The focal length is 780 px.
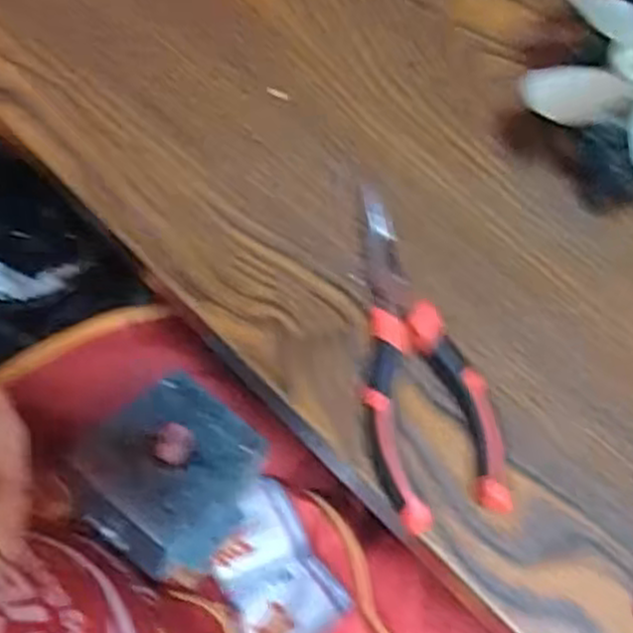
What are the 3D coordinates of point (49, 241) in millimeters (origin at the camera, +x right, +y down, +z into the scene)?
(-350, -99, 1059)

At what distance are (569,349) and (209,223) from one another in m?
0.183

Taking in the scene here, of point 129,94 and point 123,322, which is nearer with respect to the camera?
point 129,94

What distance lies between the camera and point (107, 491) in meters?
0.460

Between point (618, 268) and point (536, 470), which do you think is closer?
point (536, 470)

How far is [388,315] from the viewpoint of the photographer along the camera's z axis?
1.114ft

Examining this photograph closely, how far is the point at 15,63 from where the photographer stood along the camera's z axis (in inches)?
17.30

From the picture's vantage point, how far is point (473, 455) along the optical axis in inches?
12.93

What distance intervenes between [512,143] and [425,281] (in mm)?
92

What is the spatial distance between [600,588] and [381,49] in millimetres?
288

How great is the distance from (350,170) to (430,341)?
105 millimetres

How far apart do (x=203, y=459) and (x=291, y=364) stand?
0.469ft

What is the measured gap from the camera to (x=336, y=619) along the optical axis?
48.5 cm

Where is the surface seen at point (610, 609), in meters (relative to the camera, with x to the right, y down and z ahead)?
(0.115, 0.115, 0.300)

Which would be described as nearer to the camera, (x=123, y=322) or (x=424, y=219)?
(x=424, y=219)

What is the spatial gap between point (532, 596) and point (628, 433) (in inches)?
3.22

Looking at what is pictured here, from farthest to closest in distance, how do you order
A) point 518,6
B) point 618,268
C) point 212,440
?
point 212,440 > point 518,6 > point 618,268

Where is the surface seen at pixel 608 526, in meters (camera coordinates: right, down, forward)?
(0.121, 0.087, 0.315)

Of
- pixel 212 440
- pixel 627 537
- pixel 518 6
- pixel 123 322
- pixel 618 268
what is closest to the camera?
pixel 627 537

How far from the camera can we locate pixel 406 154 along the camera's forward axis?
39.3cm

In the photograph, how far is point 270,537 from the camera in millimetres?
521

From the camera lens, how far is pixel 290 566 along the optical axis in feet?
1.678

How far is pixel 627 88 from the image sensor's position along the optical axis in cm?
32.8
